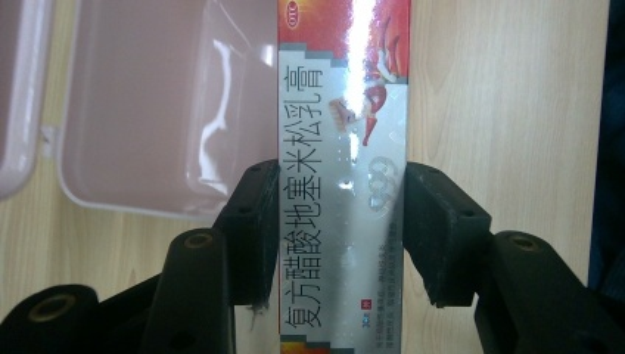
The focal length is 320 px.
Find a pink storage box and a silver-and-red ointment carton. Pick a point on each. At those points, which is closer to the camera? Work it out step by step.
Pink storage box: pixel (148, 111), depth ≈ 25.9 cm
Silver-and-red ointment carton: pixel (342, 177), depth ≈ 8.6 cm
Depths: 8.6 < 25.9
Answer: silver-and-red ointment carton
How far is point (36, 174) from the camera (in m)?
0.35
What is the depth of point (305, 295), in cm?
8.8
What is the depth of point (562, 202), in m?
0.26
